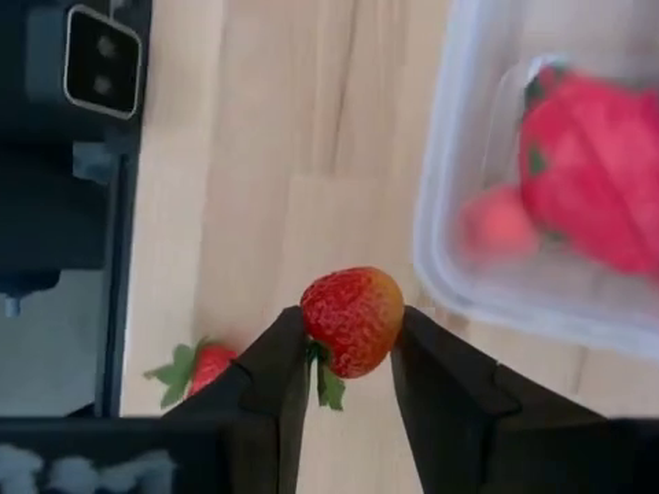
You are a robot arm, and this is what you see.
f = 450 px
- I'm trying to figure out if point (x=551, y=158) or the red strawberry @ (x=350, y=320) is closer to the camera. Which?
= red strawberry @ (x=350, y=320)
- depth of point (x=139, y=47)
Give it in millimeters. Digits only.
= 223
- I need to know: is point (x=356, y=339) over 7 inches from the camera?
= No.
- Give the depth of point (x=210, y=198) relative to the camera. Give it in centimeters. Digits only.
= 23.1
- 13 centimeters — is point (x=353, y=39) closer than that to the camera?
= No.
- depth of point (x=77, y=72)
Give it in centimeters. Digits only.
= 19.4
